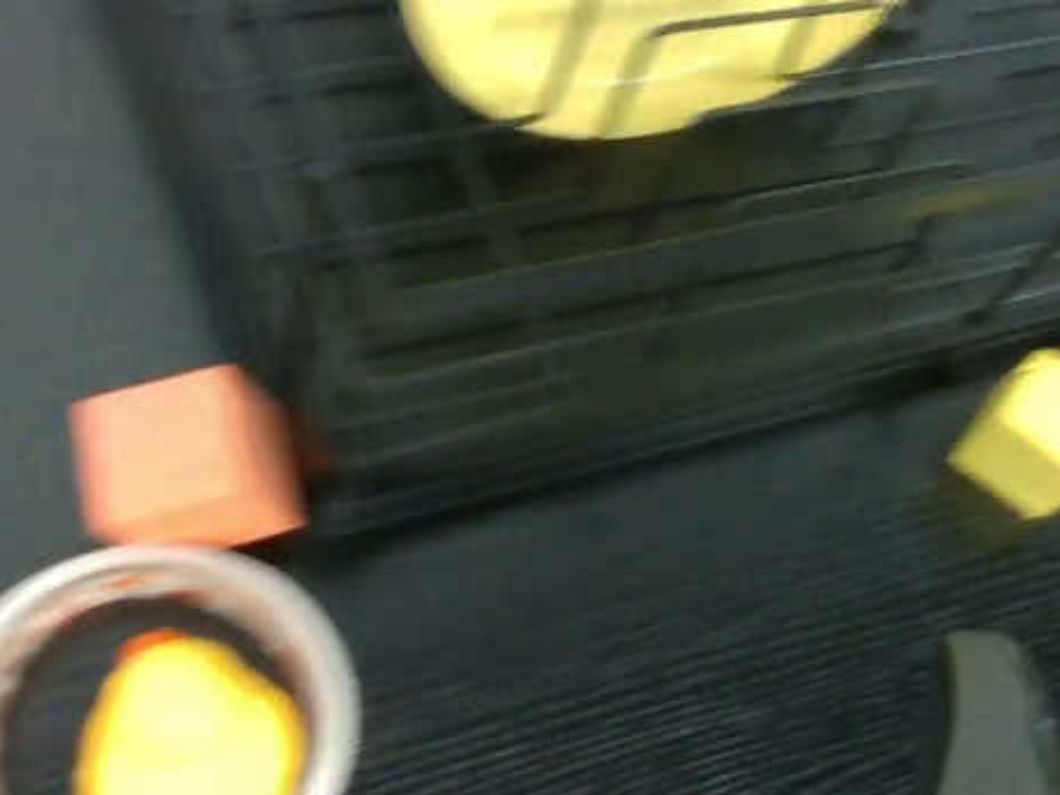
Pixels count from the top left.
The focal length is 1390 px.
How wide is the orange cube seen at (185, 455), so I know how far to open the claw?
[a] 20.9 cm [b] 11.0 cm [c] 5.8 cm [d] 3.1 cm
c
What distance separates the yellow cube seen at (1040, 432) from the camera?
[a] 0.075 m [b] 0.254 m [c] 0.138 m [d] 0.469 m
d
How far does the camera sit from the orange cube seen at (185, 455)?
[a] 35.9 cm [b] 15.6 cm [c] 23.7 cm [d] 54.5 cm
a
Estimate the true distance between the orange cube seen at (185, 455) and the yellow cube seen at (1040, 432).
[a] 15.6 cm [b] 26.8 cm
b
